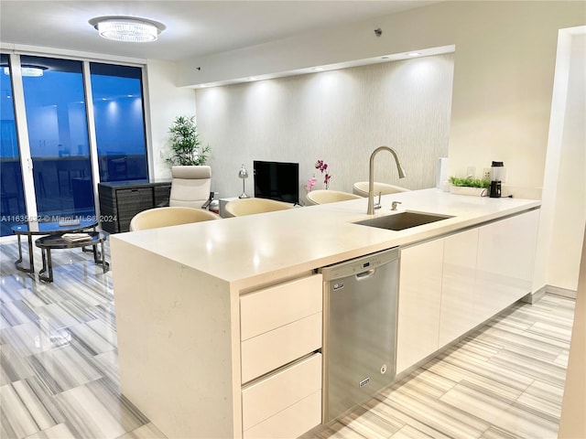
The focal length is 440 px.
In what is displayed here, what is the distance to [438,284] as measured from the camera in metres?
2.38

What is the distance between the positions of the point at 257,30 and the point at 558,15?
9.77ft

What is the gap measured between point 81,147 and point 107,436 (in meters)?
5.50

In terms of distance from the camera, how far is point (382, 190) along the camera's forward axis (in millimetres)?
4363

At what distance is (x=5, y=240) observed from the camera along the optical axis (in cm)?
582

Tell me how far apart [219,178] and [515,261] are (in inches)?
196

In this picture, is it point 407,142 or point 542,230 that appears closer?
point 542,230

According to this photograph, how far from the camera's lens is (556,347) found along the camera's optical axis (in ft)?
9.11

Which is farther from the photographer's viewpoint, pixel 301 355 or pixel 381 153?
pixel 381 153

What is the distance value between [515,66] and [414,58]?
4.26 ft

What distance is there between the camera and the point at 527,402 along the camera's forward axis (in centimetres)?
221

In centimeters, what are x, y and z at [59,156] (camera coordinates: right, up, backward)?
(-338, 91, -630)

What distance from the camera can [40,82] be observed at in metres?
6.02

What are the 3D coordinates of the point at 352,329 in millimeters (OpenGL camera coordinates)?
(254, -474, -1873)

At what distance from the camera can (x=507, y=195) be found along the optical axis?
3.50 meters

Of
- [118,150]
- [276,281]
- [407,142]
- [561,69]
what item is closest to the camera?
[276,281]

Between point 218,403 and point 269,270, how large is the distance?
51 centimetres

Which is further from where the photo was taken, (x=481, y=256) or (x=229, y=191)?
(x=229, y=191)

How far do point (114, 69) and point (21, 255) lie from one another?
334cm

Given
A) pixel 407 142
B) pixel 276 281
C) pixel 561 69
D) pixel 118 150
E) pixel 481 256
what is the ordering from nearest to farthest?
pixel 276 281 → pixel 481 256 → pixel 561 69 → pixel 407 142 → pixel 118 150

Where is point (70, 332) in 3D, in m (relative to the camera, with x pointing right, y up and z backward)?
(-1.53, -0.78, -3.01)

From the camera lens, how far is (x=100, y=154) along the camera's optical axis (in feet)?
21.9

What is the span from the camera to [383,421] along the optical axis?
2.06 m
